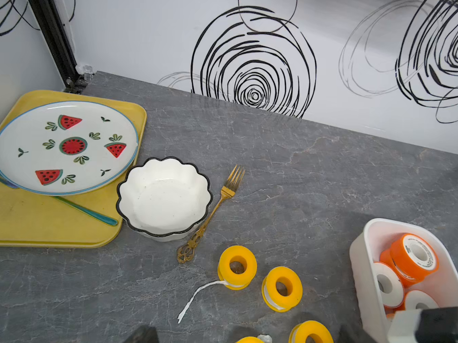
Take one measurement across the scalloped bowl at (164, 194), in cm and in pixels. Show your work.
True size ~ 13.2 cm
Opposite edges: (133, 167), (193, 226)
Size in pixels = sqrt((193 - 133)**2 + (226 - 167)**2) = 84 px
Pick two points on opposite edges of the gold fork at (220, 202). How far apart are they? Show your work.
True size ~ 21.7 cm
Opposite edges: (179, 262), (244, 168)
Size in pixels = sqrt((244 - 179)**2 + (262 - 168)**2) = 114 px
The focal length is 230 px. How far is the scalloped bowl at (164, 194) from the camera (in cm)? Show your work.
Distance = focal length * true size / size in pixels = 230 * 13.2 / 84 = 36.1 cm
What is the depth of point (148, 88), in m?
0.54
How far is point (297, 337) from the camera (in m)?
0.31
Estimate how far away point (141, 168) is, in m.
0.38
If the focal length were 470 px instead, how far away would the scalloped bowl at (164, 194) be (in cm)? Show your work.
Distance = focal length * true size / size in pixels = 470 * 13.2 / 84 = 73.9 cm
